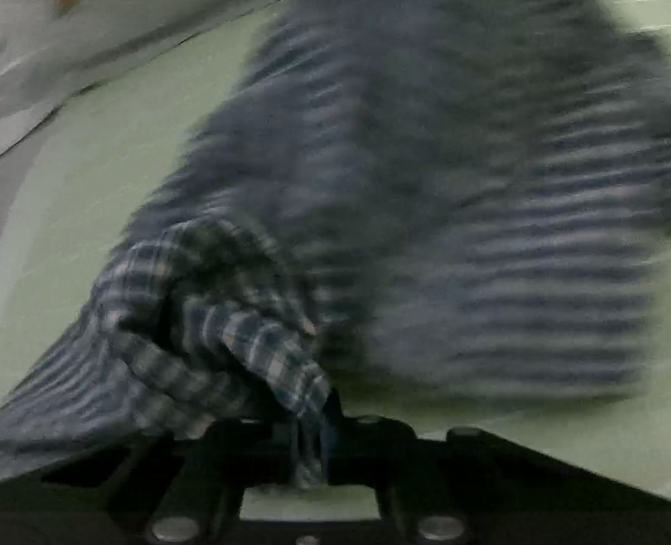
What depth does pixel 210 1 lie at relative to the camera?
425 mm

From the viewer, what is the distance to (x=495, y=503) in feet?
0.200

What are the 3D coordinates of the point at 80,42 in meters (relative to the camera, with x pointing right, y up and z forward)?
(-0.294, 0.274, 0.417)

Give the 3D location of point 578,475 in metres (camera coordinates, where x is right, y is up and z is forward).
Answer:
(0.044, -0.035, 0.066)

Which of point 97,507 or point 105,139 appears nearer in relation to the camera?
point 97,507

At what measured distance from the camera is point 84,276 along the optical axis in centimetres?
28.2

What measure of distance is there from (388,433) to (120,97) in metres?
0.481

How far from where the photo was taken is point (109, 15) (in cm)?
40.5

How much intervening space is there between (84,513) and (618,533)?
0.077 meters

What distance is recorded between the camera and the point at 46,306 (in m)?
0.280

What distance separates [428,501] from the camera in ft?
0.201

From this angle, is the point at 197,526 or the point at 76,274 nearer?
the point at 197,526

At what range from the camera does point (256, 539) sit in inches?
2.06

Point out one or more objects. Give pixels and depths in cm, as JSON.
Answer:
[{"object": "mat", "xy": [79, 183], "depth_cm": 36.3}]

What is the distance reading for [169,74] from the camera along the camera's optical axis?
420 mm

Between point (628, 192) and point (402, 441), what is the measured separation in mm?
136

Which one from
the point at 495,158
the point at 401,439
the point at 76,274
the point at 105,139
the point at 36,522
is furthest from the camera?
the point at 105,139

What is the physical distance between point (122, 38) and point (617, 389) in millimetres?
554
